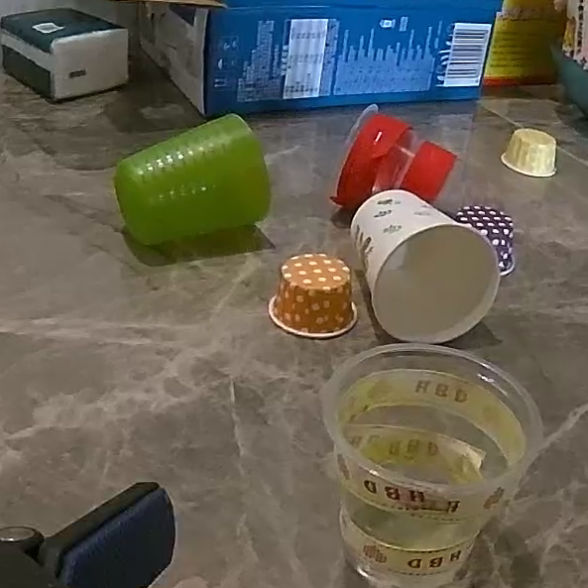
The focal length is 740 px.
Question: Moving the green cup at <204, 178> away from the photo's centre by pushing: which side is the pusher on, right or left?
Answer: Right

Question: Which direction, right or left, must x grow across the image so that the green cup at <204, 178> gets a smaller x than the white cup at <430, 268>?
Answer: Right

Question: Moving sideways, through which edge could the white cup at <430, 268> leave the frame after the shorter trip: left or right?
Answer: Right

